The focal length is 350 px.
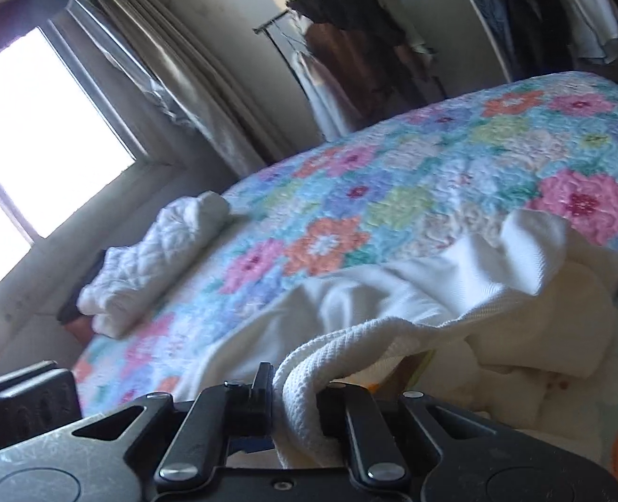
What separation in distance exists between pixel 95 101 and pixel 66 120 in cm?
18.6

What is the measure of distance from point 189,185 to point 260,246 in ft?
3.737

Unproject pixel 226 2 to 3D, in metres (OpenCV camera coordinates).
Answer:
(-0.383, -1.293, 1.437)

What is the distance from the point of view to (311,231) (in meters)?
0.664

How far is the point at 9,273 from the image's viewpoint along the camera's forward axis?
0.958 meters

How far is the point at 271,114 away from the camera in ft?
5.826

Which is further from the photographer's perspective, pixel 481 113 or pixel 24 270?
pixel 24 270

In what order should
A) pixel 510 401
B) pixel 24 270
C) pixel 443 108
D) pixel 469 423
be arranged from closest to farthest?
pixel 469 423
pixel 510 401
pixel 443 108
pixel 24 270

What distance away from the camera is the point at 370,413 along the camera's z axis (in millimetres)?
76

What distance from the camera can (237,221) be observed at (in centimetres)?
98.9

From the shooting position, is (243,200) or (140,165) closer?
(243,200)

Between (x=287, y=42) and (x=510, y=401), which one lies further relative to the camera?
(x=287, y=42)

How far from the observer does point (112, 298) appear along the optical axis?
73.8cm

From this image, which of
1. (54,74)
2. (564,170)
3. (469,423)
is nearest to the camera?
(469,423)

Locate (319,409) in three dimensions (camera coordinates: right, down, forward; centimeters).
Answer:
(0.3, 4.3, 9.0)

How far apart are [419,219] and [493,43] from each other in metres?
1.008

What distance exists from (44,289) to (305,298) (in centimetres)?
118.5

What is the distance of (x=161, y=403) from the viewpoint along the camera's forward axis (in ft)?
0.254

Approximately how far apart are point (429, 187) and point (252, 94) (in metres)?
1.457

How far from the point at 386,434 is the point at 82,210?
5.079 ft

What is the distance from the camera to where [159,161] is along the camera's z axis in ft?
5.288

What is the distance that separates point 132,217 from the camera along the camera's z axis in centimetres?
143.3

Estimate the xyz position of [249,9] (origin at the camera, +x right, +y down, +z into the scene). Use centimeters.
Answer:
(-26.3, -121.9, 143.9)
